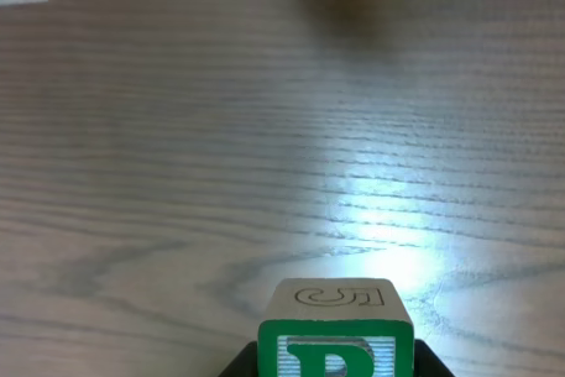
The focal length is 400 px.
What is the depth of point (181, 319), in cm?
25.0
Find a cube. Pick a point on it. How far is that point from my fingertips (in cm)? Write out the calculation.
Where the fingertips would meet: pixel (324, 364), depth: about 9.5 cm
Cube: pixel (338, 326), depth: about 7.6 cm
Forward = object depth - fingertip depth = 7.6 - 9.5 = -1.9 cm
Right of the fingertips: about 0.3 cm
Down from the fingertips: about -1.4 cm
Distance = sqrt(forward^2 + right^2 + down^2) = sqrt((-1.9)^2 + 0.3^2 + (-1.4)^2) = 2.4 cm
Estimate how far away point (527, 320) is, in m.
0.222
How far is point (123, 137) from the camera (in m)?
0.187
